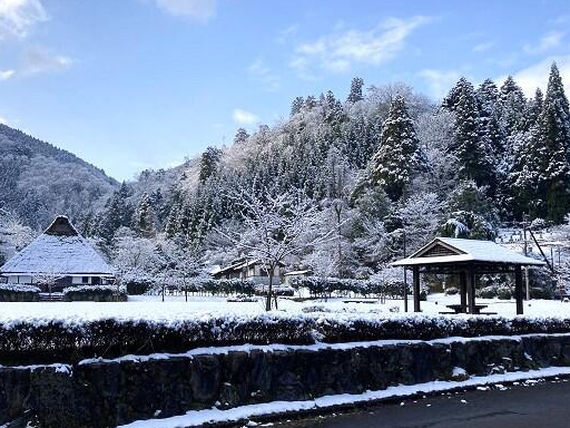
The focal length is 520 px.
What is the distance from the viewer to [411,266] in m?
21.2

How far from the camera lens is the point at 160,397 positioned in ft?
21.5

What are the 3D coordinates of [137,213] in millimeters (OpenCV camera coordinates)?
(-20209, -68, 70844)

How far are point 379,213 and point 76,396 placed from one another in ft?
147

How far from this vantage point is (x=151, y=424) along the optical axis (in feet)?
20.4

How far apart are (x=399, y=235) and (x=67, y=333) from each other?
41471 mm

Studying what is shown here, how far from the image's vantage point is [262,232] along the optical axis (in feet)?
78.0

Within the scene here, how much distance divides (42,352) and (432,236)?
4308 centimetres

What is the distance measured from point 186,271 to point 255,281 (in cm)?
776

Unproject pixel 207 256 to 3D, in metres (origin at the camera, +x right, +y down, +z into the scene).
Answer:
(-8.43, 4.67, 56.61)

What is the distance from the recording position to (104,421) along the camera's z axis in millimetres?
5989

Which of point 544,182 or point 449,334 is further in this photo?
point 544,182

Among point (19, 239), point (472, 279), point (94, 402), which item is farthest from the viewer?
point (19, 239)

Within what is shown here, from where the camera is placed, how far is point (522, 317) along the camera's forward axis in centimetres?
1312

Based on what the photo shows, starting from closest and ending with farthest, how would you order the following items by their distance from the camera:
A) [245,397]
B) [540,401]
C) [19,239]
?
[245,397] → [540,401] → [19,239]

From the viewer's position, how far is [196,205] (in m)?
66.9

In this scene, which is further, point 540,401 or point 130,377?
point 540,401

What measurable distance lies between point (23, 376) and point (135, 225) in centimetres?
6557

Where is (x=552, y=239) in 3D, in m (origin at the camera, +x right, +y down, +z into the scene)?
(23.02, 2.17, 46.33)

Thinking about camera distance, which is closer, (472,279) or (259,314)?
(259,314)

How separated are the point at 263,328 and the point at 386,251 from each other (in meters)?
40.2

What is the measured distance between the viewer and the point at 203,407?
6.87 m

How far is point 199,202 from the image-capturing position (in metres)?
67.9
